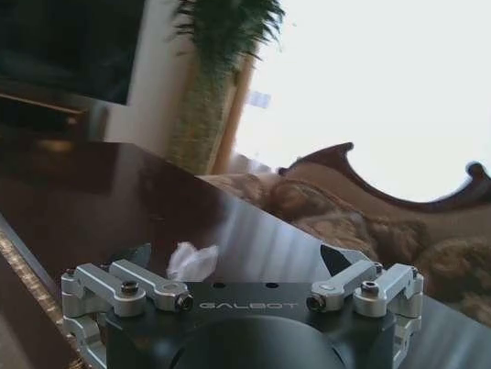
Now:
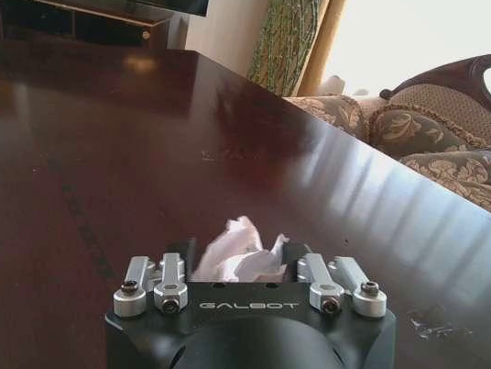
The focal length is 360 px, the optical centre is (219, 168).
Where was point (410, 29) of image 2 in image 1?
[296, 120]
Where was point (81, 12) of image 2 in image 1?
[8, 99]
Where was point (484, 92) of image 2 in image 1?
[348, 169]
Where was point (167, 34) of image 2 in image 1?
[89, 119]
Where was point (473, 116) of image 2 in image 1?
[344, 187]
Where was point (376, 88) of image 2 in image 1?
[273, 167]
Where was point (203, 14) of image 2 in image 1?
[123, 103]
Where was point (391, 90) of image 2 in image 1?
[286, 168]
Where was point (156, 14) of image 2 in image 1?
[78, 101]
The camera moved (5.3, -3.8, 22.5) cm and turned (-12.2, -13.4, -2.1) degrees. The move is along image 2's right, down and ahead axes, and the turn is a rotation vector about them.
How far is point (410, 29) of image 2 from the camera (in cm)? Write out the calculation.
Match in image 1: (296, 120)
Lens distortion: small
With the camera's turn undone = (296, 120) rotated by (12.2, 13.4, 2.1) degrees = (402, 35)
Shift in x = 402 - 410 = -8 px, too small to triangulate
Depth by eye ~ 209.5 cm
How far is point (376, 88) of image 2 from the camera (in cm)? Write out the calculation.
Match in image 1: (273, 167)
Lens distortion: small
With the camera's turn undone = (273, 167) rotated by (12.2, 13.4, 2.1) degrees = (368, 90)
Shift in x = 368 - 376 = -8 px, too small to triangulate
Depth by eye ~ 230.7 cm
